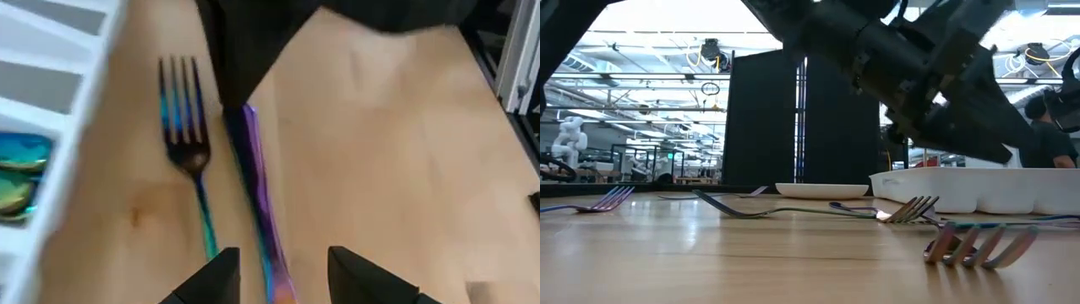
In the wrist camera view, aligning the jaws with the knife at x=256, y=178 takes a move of 0.9 cm to the left and 0.2 cm up.
